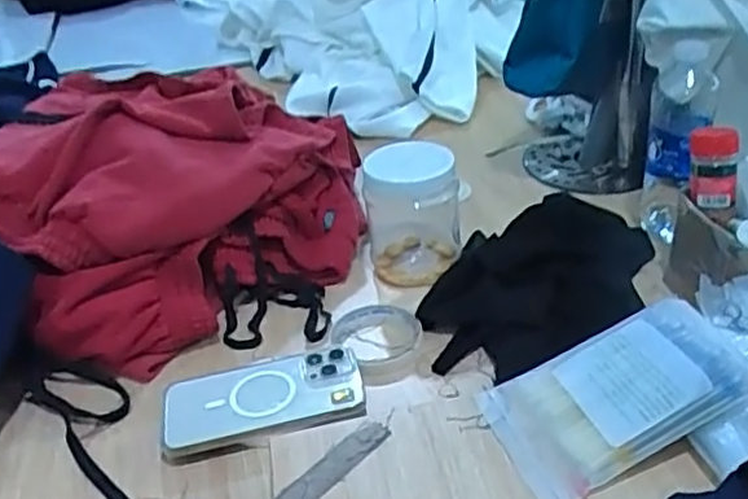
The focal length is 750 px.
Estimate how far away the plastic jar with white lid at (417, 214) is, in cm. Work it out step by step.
Edge pixels: (408, 141), (413, 287)
Actual size across the line of sight ~ 15.3 cm
Size in pixels = sqrt((413 - 408)**2 + (287 - 141)**2) = 146 px
Depth = focal length * actual size / size in pixels = 750 * 15.3 / 146 = 78.6 cm
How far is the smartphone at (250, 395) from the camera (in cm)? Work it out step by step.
Edge pixels: (162, 425), (362, 377)
Actual size across the line of sight ~ 17.0 cm
Size in pixels = sqrt((362 - 162)**2 + (425 - 377)**2) = 206 px
Depth = focal length * actual size / size in pixels = 750 * 17.0 / 206 = 61.9 cm
